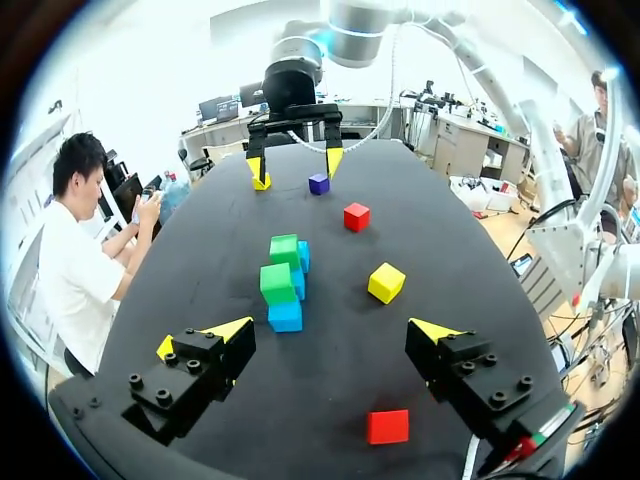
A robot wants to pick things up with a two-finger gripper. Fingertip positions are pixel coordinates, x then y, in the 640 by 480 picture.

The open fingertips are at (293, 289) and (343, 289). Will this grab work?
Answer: No

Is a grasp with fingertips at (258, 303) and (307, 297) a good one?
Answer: Yes

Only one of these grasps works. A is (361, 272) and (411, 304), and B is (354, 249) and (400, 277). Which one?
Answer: A

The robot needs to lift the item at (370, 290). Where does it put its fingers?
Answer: [[362, 277], [408, 300]]

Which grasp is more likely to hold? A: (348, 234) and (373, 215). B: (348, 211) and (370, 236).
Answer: A

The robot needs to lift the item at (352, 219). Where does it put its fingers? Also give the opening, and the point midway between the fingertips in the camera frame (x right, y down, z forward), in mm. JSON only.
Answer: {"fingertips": [[341, 232], [373, 214]], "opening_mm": 74, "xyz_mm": [46, -35, 338]}

